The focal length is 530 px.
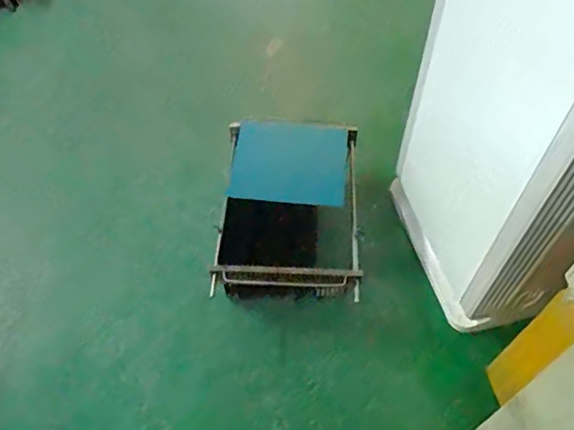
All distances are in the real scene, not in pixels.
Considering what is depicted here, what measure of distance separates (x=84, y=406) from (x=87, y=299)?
13.84 inches

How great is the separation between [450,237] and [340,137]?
463 millimetres

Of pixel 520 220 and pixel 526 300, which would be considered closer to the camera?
pixel 520 220

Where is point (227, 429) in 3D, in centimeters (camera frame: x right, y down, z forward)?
(-16.7, 60.6, 147.2)

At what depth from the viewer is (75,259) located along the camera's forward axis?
1729 millimetres

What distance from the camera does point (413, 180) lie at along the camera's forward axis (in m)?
1.647

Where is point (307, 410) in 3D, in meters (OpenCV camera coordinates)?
(0.059, 0.568, 1.515)

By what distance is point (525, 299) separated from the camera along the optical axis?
57.62 inches

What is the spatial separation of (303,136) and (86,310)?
88.4cm

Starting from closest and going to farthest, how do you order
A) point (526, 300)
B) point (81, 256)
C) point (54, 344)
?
point (526, 300) → point (54, 344) → point (81, 256)

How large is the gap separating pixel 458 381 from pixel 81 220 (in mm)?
1399

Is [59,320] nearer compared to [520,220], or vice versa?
[520,220]

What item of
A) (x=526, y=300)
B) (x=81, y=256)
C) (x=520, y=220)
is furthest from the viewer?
(x=81, y=256)

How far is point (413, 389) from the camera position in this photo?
5.398 ft

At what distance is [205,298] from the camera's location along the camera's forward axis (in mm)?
1597

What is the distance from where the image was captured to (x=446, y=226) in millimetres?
1621

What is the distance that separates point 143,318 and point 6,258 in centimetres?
53.0

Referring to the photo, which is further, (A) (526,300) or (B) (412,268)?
(B) (412,268)

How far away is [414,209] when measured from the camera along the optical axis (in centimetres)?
168.0

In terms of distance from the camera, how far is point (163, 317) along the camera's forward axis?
61.56 inches

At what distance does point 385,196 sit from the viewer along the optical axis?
1839 millimetres

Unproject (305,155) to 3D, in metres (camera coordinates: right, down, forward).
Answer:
(0.059, -0.188, 1.665)

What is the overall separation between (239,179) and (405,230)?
0.575m
